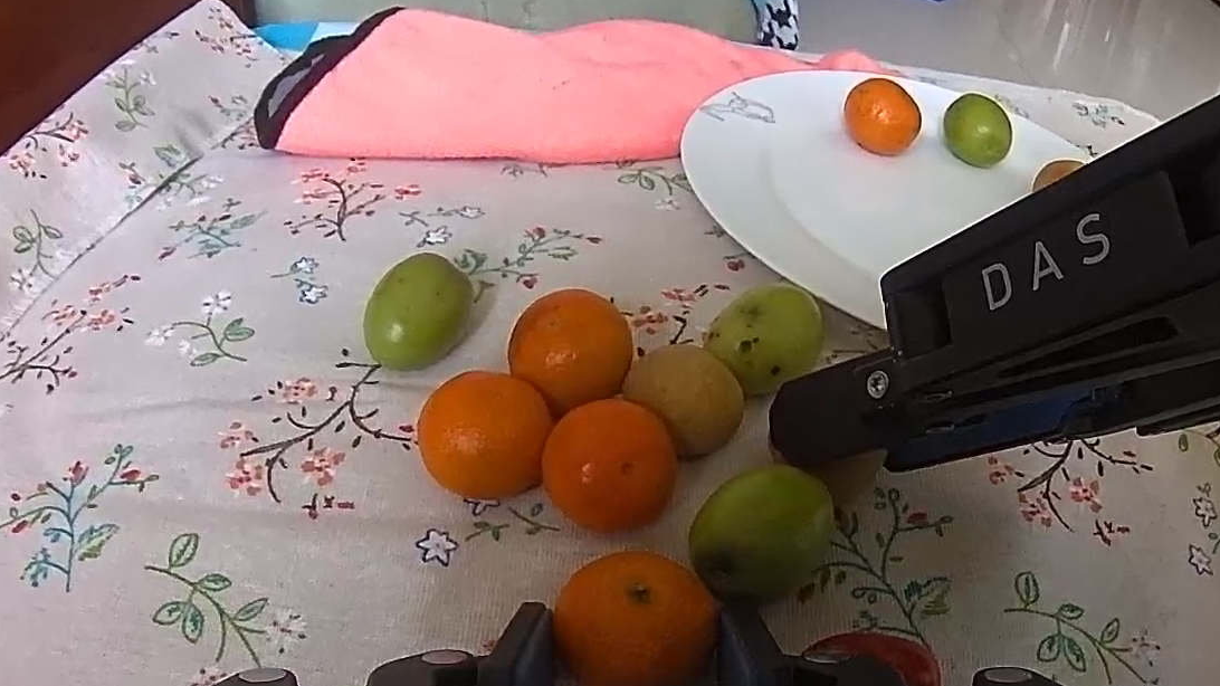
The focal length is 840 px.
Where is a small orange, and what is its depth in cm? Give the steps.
Pixel: (631, 618)
Endpoints: (572, 674), (695, 576)
Size in the image = √((695 − 572)² + (674 − 576)²) = 157 px
Physical size ≈ 2.8 cm
Depth = focal length × physical size / size in the image = 840 × 2.8 / 157 = 15.0 cm
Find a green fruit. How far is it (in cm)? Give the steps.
Pixel: (420, 306)
Endpoints: (385, 365), (449, 263)
Size in the image = √((449 − 385)² + (365 − 263)²) = 120 px
Physical size ≈ 3.3 cm
Depth = focal length × physical size / size in the image = 840 × 3.3 / 120 = 23.1 cm
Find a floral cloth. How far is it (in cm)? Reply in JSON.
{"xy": [104, 461], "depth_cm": 19.7}
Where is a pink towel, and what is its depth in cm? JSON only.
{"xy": [420, 84], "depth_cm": 31.1}
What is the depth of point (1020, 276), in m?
0.10
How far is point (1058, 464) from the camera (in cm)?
21.7
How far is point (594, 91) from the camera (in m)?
0.32
